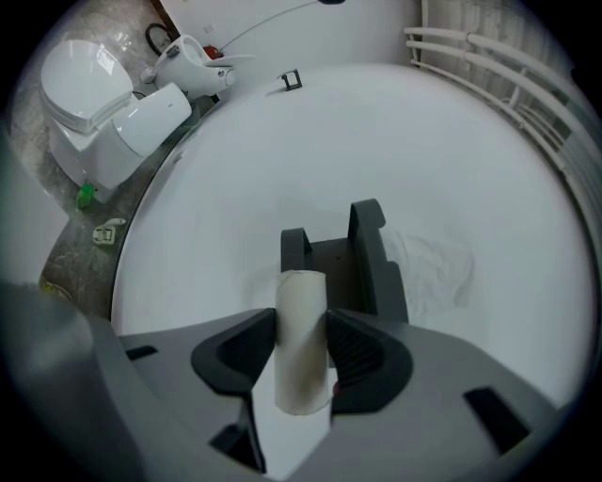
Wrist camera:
Question: what is distance of the bare cardboard tube at (301, 338) to the camera
Answer: roughly 101 mm

Question: what is distance of the holder at (343, 265) to the camera
Answer: roughly 182 mm

Question: what is distance of pixel (380, 227) to the camera
Answer: roughly 98 mm

Question: what is distance of pixel (338, 324) to the camera
Answer: roughly 94 mm

Question: what is distance of pixel (264, 191) to the camera
Answer: roughly 275 mm

